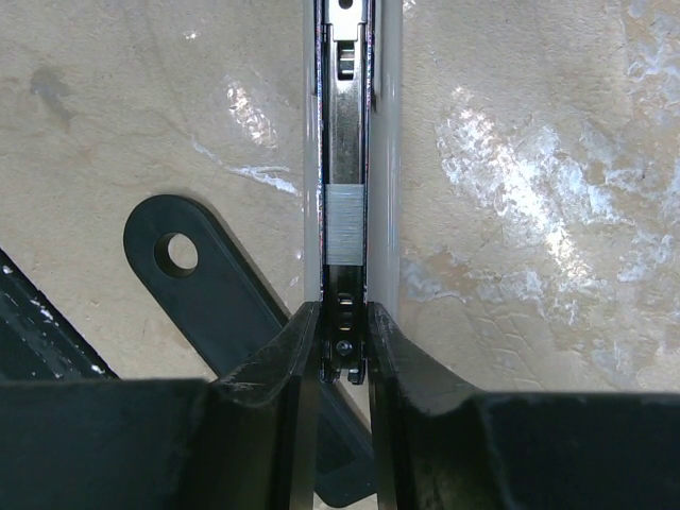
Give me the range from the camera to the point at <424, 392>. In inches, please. 2.8 in
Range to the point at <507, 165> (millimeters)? 148 mm
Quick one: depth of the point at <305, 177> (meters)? 0.154 m
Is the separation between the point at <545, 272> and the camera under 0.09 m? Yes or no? no
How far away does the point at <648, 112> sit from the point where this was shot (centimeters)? 13.8 cm
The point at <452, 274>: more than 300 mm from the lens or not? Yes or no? no
